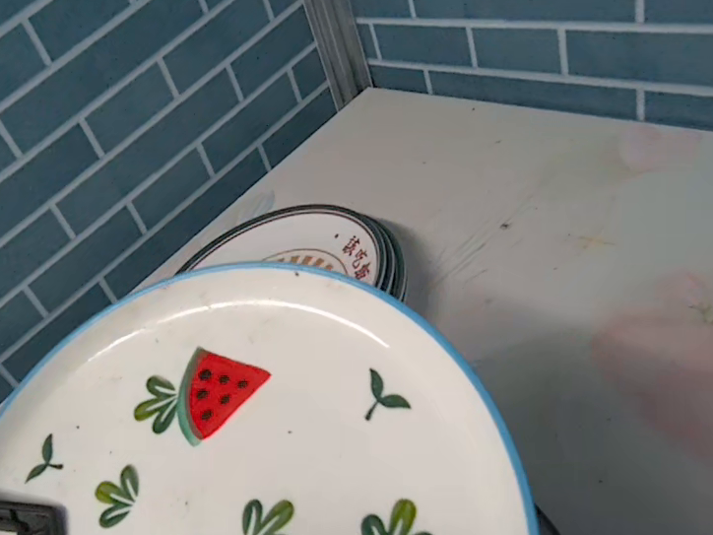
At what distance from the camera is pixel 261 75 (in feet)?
2.40

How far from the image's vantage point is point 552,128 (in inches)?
22.90

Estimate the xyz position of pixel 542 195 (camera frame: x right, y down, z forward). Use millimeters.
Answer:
(129, -42, 523)

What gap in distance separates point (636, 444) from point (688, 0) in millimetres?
302

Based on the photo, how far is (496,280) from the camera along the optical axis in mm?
470

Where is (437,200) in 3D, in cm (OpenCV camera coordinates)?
(6.0, -4.3, 56.0)

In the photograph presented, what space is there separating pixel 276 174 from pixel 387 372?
19.78 inches

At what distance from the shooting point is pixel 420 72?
2.400 feet

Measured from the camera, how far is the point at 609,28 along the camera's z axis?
56.6 centimetres

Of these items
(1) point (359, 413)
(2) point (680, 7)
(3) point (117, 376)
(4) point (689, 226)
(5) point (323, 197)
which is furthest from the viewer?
(5) point (323, 197)

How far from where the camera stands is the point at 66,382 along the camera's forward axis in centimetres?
23.4

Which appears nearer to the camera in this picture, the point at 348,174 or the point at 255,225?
the point at 255,225

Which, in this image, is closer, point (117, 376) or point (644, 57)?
point (117, 376)

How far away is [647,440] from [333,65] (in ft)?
1.76

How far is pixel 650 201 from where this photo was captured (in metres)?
0.48

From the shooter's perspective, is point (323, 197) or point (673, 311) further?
point (323, 197)

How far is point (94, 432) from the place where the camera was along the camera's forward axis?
0.22 m

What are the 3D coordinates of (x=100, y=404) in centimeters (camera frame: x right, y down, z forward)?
(-9.3, 4.6, 22.7)

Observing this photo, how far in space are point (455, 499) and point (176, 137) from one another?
0.57 meters

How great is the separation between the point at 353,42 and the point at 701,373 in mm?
512

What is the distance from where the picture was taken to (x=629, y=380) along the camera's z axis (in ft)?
1.25

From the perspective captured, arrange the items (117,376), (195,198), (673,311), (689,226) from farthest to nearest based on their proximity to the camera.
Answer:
1. (195,198)
2. (689,226)
3. (673,311)
4. (117,376)
